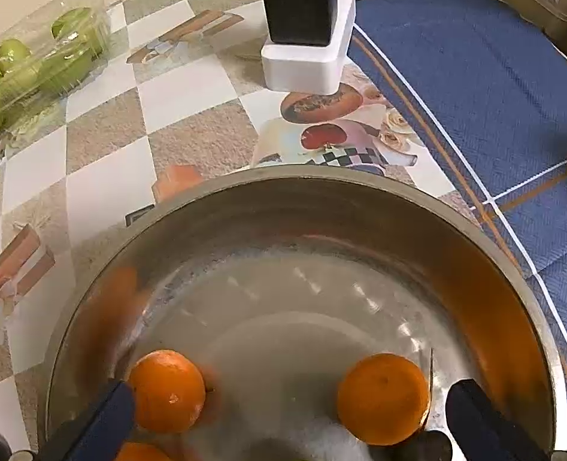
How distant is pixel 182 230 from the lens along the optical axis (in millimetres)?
168

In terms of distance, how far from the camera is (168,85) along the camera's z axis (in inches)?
9.92

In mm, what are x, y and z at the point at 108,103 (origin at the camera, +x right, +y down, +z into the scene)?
(-136, -103, 254)

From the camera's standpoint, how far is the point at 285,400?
152 millimetres

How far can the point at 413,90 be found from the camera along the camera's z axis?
0.225 metres

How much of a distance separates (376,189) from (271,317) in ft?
0.248

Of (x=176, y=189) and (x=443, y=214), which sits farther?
(x=176, y=189)

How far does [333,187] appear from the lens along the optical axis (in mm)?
163

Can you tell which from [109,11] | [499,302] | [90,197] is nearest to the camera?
[499,302]

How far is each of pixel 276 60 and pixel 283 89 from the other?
0.97 inches

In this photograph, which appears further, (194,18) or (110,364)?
(194,18)

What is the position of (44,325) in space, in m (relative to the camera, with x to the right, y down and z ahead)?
(-0.144, 0.052, 0.181)

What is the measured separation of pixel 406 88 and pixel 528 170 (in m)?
0.096

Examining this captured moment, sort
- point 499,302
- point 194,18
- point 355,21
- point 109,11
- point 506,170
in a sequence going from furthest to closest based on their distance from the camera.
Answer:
point 109,11, point 194,18, point 355,21, point 506,170, point 499,302

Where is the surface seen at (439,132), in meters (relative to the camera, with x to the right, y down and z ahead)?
(0.095, -0.063, 0.207)

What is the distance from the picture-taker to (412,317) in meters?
0.159

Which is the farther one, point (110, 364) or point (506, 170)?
point (506, 170)

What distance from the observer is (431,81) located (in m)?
0.227

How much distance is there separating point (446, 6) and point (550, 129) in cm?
15.9

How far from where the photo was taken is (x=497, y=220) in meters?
0.178

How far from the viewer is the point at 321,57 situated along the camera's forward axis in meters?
0.207

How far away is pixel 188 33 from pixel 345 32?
0.138m

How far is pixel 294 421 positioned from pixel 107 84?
0.286 m
